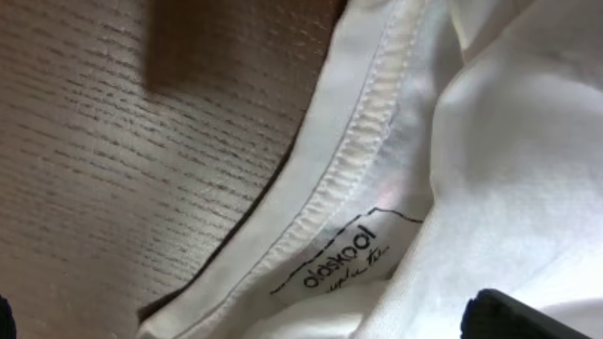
Q1. To get rid of the part of the creased T-shirt at 497,169 with a single half-width crop, which side should I cut away, left or right?
A1. right

Q2. To slip past the creased T-shirt at 497,169 without contact, should the gripper travel along the left or right part of the frame?
A2. left

